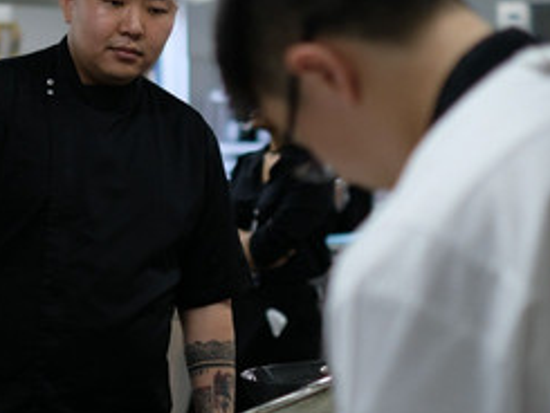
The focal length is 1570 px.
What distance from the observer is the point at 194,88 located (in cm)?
1425

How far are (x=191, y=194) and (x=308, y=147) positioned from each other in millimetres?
1565

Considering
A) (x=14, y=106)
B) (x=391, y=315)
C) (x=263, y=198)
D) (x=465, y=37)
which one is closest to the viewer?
(x=391, y=315)

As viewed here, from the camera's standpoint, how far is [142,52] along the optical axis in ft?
9.20

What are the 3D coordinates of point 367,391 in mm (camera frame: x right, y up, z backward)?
(65, -131, -1118)

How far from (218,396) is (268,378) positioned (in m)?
0.56

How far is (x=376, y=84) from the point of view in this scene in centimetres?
128

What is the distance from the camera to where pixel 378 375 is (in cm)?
111

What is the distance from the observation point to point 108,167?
2.82 m

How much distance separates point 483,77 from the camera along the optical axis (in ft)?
4.33

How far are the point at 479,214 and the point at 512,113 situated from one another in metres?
0.10

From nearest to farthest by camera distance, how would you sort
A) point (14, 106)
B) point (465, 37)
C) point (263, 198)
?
point (465, 37) → point (14, 106) → point (263, 198)

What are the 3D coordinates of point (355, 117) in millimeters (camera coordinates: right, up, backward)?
(66, 73, -1297)

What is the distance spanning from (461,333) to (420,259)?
0.19 ft

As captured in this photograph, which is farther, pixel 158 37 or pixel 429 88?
pixel 158 37

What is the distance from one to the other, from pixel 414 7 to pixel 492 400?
0.35m

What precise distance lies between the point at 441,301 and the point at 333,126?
0.86ft

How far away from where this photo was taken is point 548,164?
1117 millimetres

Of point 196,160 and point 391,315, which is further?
point 196,160

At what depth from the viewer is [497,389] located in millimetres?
1098

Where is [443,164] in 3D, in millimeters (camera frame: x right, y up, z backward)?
(120, 30, -1137)

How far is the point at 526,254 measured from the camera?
1.10 meters

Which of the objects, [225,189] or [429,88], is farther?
[225,189]
